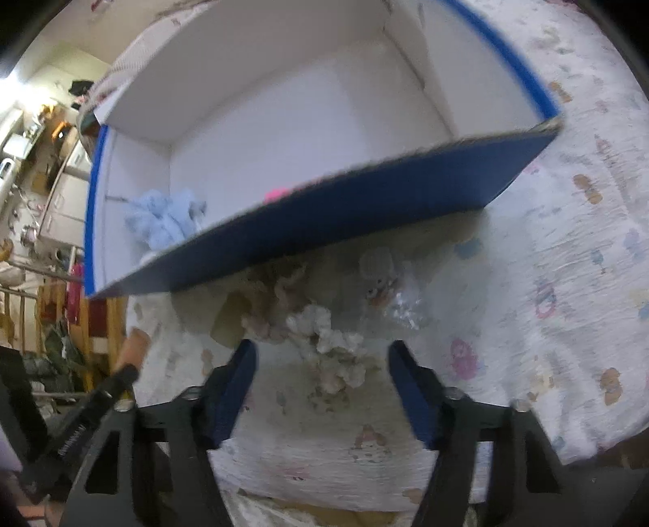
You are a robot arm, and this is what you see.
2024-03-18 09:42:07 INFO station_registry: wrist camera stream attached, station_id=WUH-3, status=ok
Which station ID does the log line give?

WUH-3

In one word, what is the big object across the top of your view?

Box

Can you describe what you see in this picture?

An open blue-and-white box is tipped over a pale, patterned cloth with some crumpled scraps on it, with black gripper jaws in front and a cluttered room in the background.

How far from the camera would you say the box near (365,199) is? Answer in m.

0.083 m

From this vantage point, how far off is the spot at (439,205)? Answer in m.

0.115 m

